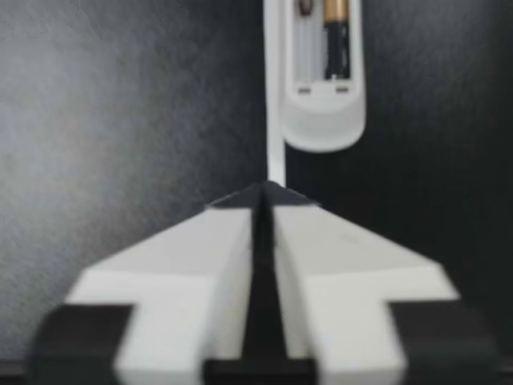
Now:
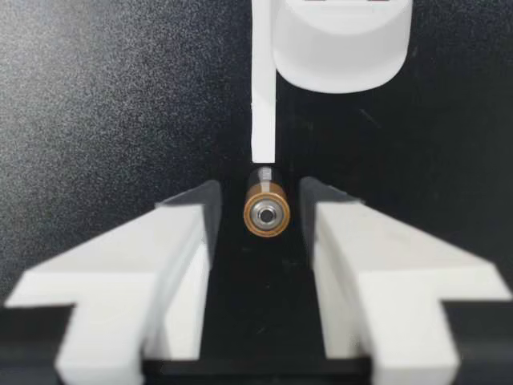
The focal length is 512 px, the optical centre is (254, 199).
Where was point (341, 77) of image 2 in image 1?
[324, 140]
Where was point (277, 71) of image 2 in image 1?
[284, 140]
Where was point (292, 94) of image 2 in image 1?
[295, 155]
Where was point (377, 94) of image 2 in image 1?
[349, 153]
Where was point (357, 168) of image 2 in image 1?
[340, 202]
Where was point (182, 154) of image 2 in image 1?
[223, 195]
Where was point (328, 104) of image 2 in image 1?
[318, 160]
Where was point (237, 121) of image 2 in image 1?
[259, 173]
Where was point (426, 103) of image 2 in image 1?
[382, 158]
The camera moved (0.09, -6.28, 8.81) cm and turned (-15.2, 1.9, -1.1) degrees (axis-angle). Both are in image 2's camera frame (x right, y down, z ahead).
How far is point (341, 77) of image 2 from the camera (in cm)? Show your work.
Same point in image 1: (324, 140)
Lens distortion: small
With the camera's turn undone = (324, 140) rotated by (15.2, -1.9, 1.1) degrees = (313, -4)
Disparity in y = -4 - 77 = -81 px
Pixels from centre = -4 - 199 = -203 px
Depth = (focal length · move down - pixels from centre · move ahead) / disparity = (512 · (-6.28) - (-203) · 8.81) / (-81) = (-3215.36 - (-1788.43)) / (-81) = -1426.93 / (-81) = 17.6 cm
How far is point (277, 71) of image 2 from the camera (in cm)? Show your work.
Same point in image 1: (284, 140)
Lens distortion: small
With the camera's turn undone = (284, 140) rotated by (15.2, -1.9, 1.1) degrees = (271, -5)
Disparity in y = -5 - 71 = -76 px
Pixels from centre = -5 - 199 = -204 px
Depth = (focal length · move down - pixels from centre · move ahead) / disparity = (512 · (-6.28) - (-204) · 8.81) / (-76) = (-3215.36 - (-1797.24)) / (-76) = -1418.12 / (-76) = 18.7 cm
